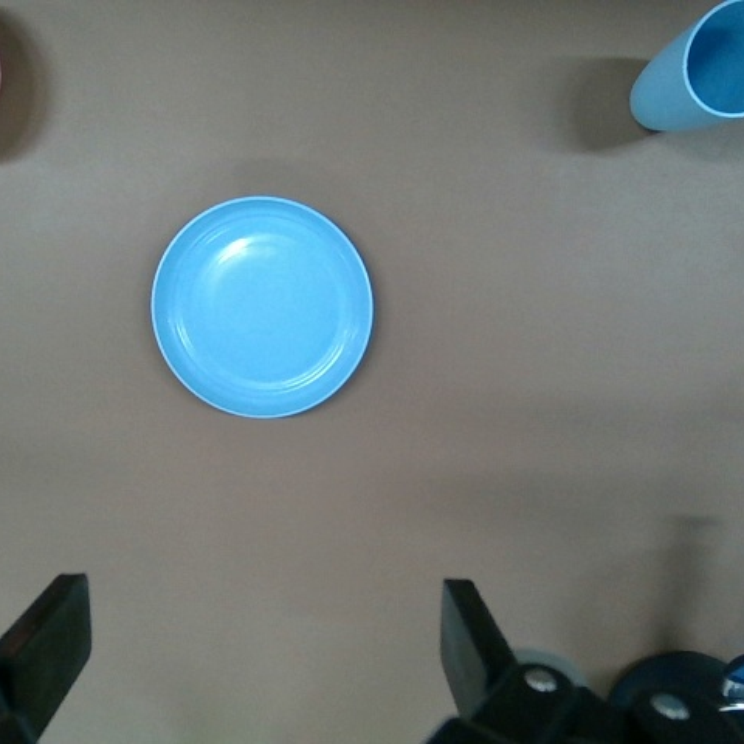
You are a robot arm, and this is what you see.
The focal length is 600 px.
**Question:** How far does the blue plate near [261, 293] lie from the point of view of this shot? Report lengths in cm. No need to be exact.
**Answer:** 55

**Question:** Looking at the blue plate near [261, 293], how wide is it? Report lengths in cm. No need to be exact.
**Answer:** 20

